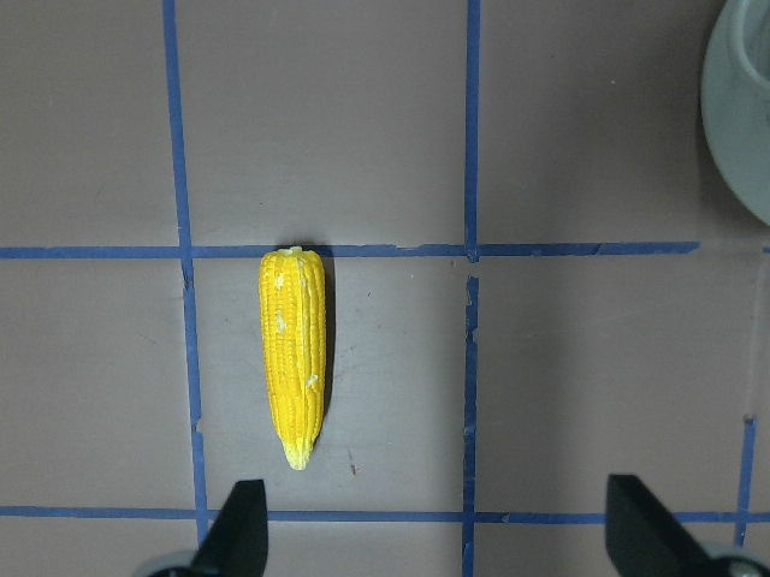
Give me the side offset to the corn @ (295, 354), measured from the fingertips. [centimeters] Left 9 centimeters
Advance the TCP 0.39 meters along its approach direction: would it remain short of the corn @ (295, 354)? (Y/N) N
